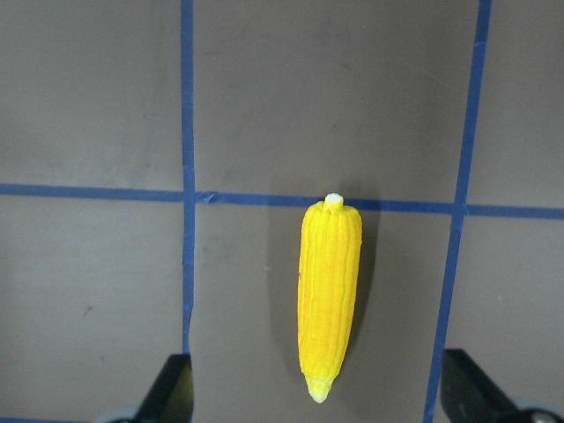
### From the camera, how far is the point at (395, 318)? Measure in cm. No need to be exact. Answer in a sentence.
It's 38 centimetres away.

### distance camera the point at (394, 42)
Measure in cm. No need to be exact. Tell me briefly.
Roughly 33 centimetres from the viewpoint.

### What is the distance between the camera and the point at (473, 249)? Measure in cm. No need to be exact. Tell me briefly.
Somewhere near 36 centimetres.

